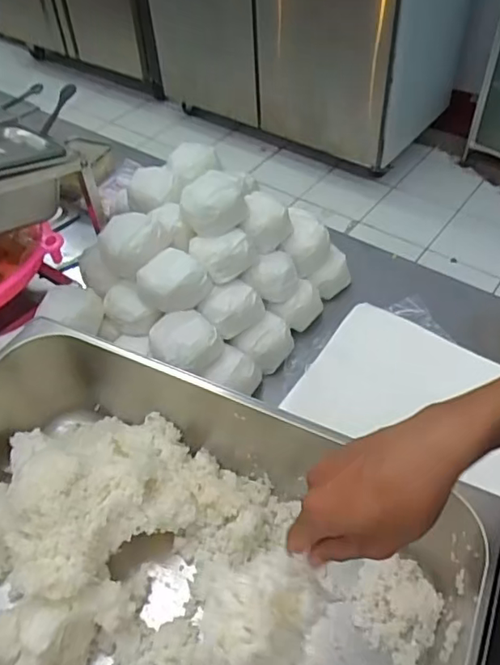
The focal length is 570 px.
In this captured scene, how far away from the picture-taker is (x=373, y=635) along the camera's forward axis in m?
0.536

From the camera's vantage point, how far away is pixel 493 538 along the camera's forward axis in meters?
0.451

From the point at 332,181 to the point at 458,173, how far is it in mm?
570

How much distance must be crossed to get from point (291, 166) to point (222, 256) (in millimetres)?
2027

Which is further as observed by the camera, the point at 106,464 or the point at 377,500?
the point at 106,464

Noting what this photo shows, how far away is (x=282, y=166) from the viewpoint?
8.516 ft

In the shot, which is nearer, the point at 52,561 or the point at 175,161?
the point at 52,561

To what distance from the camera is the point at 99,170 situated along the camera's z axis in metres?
1.032

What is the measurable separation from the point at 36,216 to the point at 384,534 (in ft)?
1.899

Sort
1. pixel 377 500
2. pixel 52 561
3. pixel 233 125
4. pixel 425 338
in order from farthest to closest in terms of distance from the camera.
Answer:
pixel 233 125
pixel 425 338
pixel 52 561
pixel 377 500

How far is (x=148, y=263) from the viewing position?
2.318 ft

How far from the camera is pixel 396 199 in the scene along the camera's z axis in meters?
2.433

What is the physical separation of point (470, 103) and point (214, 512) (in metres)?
2.464

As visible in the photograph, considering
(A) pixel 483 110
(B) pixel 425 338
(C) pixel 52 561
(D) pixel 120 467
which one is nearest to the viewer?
(C) pixel 52 561

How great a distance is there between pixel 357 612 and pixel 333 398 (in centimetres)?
23.7

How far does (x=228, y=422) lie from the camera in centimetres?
64.4

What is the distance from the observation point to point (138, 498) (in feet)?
1.853

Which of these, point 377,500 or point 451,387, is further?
point 451,387

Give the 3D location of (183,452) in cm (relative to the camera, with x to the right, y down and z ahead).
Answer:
(-7.3, 13.1, 62.6)

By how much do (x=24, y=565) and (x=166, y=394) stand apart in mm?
215

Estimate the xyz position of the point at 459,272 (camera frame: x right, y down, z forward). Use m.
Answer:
(0.771, -0.221, 2.073)

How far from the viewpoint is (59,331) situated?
0.632 meters

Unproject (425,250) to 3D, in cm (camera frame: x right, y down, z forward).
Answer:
(66.9, -31.1, 213.8)
